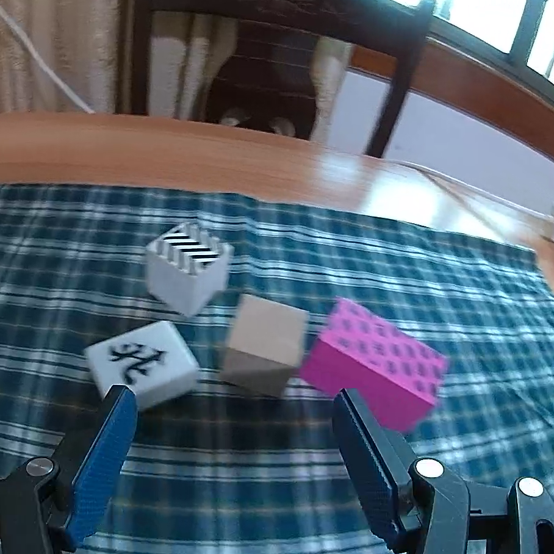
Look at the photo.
**Question:** What displacement of the pink dotted block at (361, 352), in camera-frame left/right, up/down and forward/back, would make it coincide with the beige cube at (266, 341)?
**Answer:** 1.6 in left / 0.2 in up / 0.0 in back

**Question:** Do you think the beige cube at (266, 341) is narrow enough for the gripper fingers if they open to 0.8 in? Reply YES or NO.
**Answer:** NO

